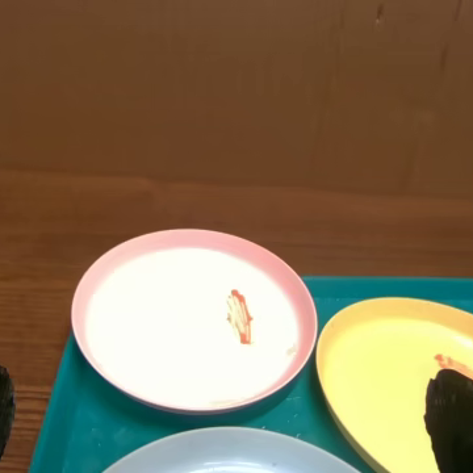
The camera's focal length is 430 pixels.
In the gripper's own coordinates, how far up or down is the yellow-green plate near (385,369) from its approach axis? Down: 0.158 metres.
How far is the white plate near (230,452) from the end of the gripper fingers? 0.173 metres.
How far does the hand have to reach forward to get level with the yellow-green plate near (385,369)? 0.174 metres.
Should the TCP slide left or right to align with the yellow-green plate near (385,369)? Right.
